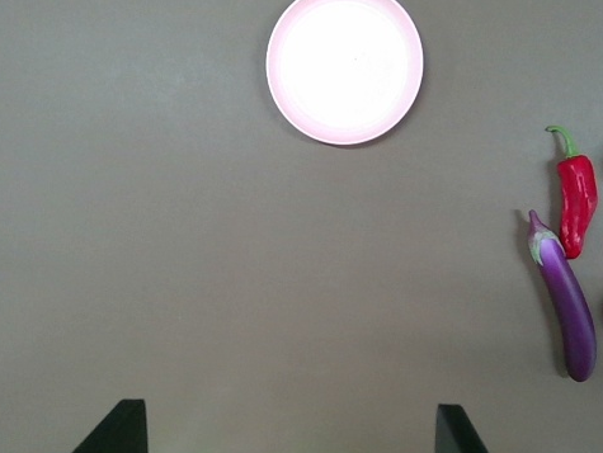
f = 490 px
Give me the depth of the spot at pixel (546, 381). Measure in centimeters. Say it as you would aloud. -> sixty-eight centimetres
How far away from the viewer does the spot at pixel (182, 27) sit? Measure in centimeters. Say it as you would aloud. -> sixty-six centimetres
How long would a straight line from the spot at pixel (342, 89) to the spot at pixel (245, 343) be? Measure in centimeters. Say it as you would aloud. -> thirty-eight centimetres
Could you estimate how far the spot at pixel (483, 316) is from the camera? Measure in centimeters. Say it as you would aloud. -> sixty-eight centimetres
